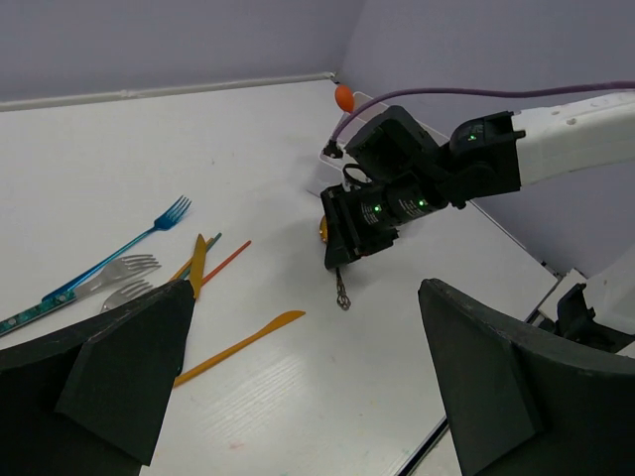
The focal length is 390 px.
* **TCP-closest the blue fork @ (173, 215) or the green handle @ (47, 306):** the green handle
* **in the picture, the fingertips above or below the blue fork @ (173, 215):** below
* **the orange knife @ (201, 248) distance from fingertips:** 39.0 centimetres
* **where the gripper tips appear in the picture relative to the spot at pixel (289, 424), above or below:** above
